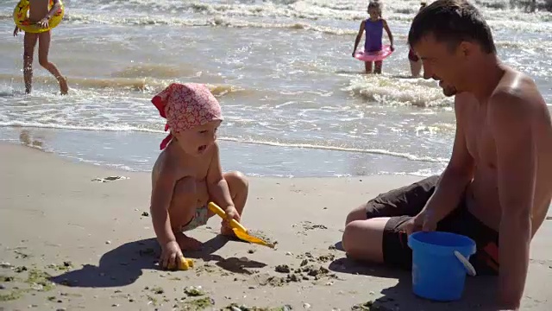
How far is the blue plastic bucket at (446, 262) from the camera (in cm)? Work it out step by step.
Edges: (441, 231), (441, 301)
True span: about 27.8 cm
Apparent span = 301 - 231 = 70 px
Focal length: about 830 px
Depth = focal length * true span / apparent span = 830 * 27.8 / 70 = 329.6 cm
